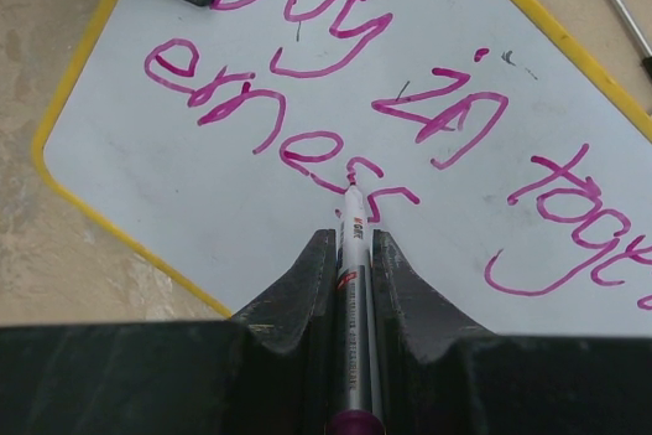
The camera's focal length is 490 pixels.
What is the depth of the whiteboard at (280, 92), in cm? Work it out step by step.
True span ~ 23.2 cm
Edges: (66, 77), (648, 119)
Span in pixels = sqrt((648 - 66)**2 + (119 - 77)**2) = 584 px
Depth = focal length * true span / span in pixels = 490 * 23.2 / 584 = 19.5 cm
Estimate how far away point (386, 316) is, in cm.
8.2
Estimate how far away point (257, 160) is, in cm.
20.9
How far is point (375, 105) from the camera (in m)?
0.191
